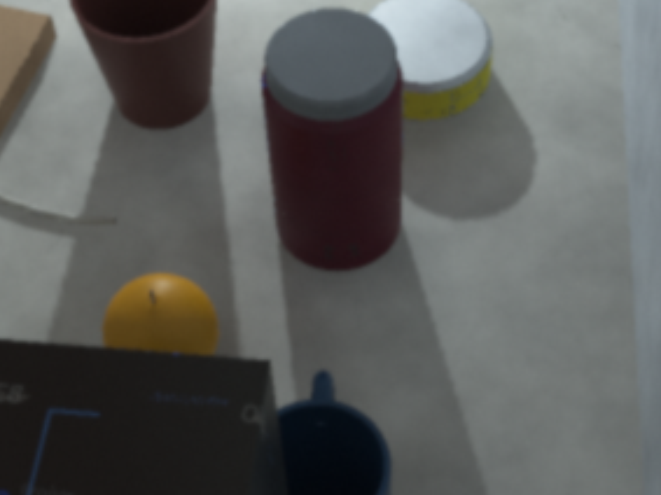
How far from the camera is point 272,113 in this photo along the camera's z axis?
2.437ft

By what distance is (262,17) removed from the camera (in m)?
0.957

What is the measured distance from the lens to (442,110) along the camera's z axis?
2.922 ft

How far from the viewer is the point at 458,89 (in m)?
0.880

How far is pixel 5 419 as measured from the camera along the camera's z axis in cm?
47.3
